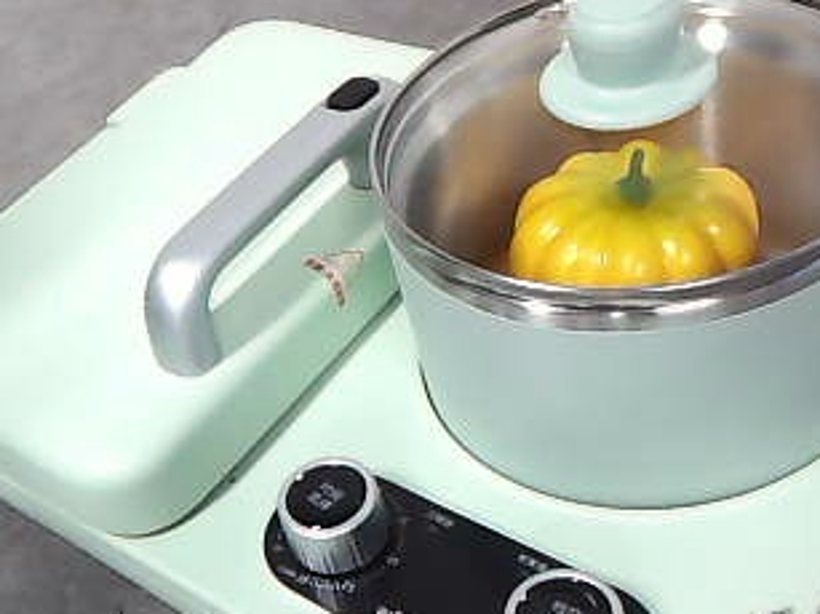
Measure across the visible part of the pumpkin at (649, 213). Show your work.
Physical size ≈ 7.7 cm
Opposite edges: (516, 213), (759, 213)
Size in the image = 759 − 516 = 243 px
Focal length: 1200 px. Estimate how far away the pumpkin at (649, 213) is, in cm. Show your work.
Distance = focal length × physical size ÷ size in the image = 1200 × 7.7 ÷ 243 = 38.0 cm
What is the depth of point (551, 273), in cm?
39.3
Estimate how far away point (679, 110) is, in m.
0.334
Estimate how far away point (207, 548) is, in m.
0.403
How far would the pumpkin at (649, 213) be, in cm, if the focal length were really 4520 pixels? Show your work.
Distance = focal length × physical size ÷ size in the image = 4520 × 7.7 ÷ 243 = 143.2 cm
